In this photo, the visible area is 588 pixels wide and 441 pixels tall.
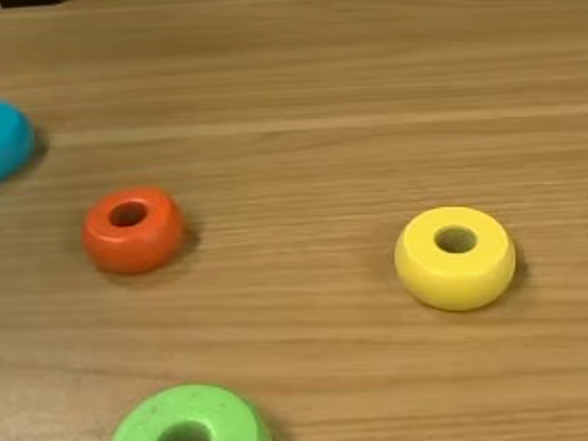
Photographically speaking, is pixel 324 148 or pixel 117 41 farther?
pixel 117 41

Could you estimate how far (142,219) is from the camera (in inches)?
13.42

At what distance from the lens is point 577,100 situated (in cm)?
40.8

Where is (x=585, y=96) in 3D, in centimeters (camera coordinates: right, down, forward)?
(16.6, -7.1, 41.0)

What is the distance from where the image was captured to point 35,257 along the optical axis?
348 millimetres

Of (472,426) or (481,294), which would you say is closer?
(472,426)

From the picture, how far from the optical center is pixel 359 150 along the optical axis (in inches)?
15.34

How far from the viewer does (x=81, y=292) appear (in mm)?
328

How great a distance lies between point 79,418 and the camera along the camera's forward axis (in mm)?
278

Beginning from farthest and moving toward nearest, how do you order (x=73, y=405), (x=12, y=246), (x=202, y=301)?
1. (x=12, y=246)
2. (x=202, y=301)
3. (x=73, y=405)

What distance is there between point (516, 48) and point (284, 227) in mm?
215

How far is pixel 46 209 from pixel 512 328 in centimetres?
22.9

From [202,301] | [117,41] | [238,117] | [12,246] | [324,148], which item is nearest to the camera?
[202,301]

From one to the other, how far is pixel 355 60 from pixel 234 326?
0.739 feet

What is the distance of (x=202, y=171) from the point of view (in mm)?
389

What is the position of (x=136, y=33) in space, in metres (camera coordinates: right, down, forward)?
(-0.107, -0.129, 0.521)

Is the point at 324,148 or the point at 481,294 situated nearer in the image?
the point at 481,294

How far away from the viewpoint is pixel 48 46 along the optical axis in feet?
1.69

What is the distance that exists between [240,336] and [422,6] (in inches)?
12.43

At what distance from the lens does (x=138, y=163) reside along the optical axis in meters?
0.40

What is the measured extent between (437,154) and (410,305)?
0.354 ft

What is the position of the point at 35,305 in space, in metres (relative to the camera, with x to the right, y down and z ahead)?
(-0.108, 0.036, 0.325)

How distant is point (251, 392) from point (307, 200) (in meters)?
0.11
